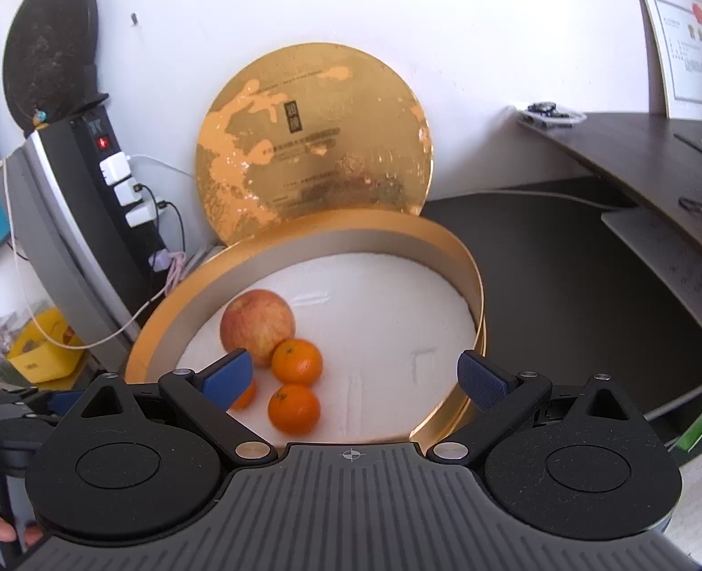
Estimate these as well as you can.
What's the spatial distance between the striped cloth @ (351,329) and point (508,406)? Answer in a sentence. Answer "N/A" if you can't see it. N/A
Work out how far the round gold box @ (438,236) is from the camera's viewpoint. Answer in a sentence. Answer "N/A" if you can't see it. I'd say 13.3 in.
Where in the image do you see the gold lid, and how far from the camera (in inches)? Answer "N/A" if you can't see it. (315,141), 17.5 in
At which pixel can you see a red apple, and how far away, in inches? Answer "N/A" if you can't see it. (257,325), 12.2 in
Point (539,195): more than 10 in from the lens or not? yes
